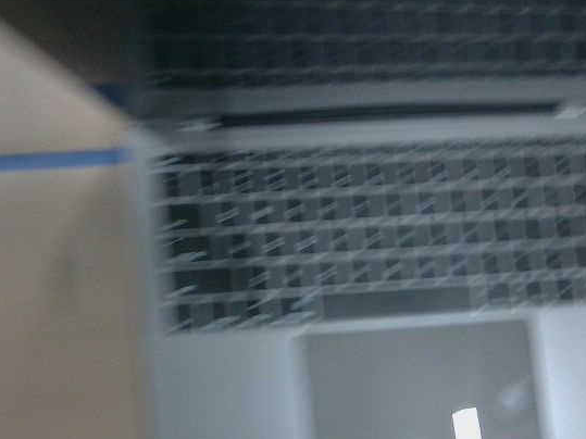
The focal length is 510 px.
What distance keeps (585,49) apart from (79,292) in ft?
1.033

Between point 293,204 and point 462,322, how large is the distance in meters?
0.112

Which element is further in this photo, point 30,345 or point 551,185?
point 551,185

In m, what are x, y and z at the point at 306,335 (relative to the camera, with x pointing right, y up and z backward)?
(0.007, -0.061, -0.267)

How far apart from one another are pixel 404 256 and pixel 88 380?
0.177 m

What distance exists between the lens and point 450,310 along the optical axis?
0.275 m

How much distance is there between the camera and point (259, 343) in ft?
0.867

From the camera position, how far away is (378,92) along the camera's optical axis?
281 millimetres

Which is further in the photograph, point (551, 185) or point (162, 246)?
point (551, 185)

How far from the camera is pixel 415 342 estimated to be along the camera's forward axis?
0.894ft

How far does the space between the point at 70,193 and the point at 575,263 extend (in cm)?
28.2

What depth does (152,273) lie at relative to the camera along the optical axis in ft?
0.860

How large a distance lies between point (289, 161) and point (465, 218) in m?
0.103

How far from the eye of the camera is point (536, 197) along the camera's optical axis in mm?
287

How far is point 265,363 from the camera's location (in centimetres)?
26.4

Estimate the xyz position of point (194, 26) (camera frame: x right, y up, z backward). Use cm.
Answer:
(-5.1, 10.0, -26.3)

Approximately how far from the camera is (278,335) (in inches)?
10.45

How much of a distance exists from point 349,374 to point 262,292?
6.4cm

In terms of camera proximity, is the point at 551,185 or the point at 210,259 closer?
the point at 210,259

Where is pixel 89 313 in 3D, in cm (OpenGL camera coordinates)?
(-10.6, -4.9, -26.4)

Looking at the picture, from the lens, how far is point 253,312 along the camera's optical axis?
0.265 meters
